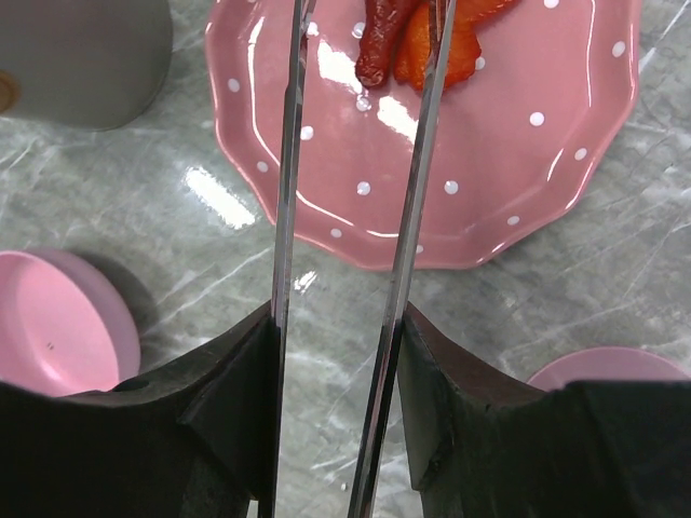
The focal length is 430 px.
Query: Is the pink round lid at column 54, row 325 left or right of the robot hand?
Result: left
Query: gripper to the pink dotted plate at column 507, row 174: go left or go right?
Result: right
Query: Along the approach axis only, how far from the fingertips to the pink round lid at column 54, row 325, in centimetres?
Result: 5.6
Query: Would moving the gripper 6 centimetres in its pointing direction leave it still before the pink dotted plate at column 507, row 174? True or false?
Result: True.
